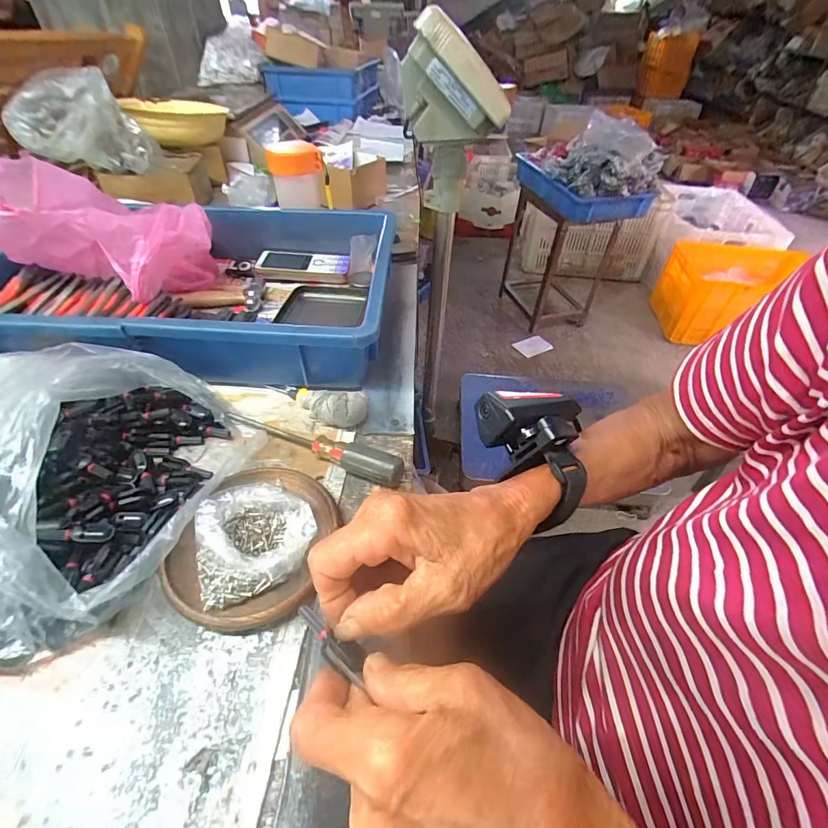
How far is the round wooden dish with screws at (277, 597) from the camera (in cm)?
28.3
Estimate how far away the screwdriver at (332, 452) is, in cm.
35.2
